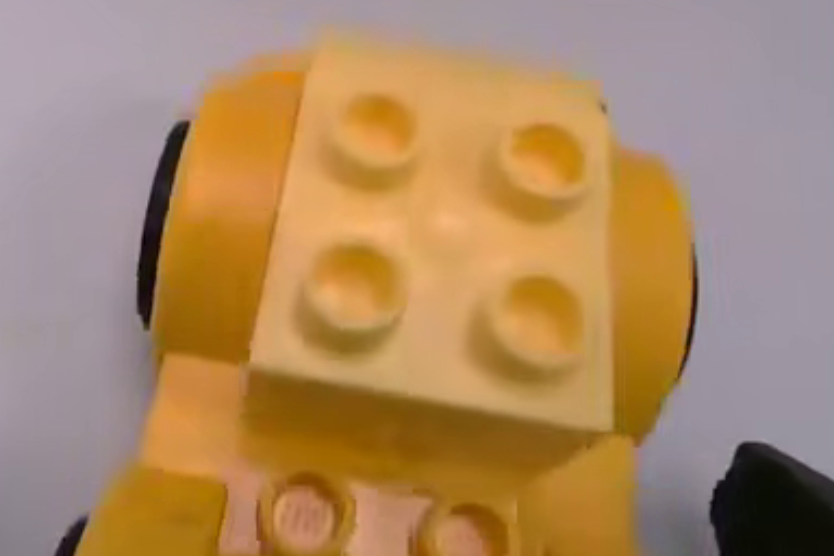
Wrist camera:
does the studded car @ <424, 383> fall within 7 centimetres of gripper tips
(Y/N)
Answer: Y
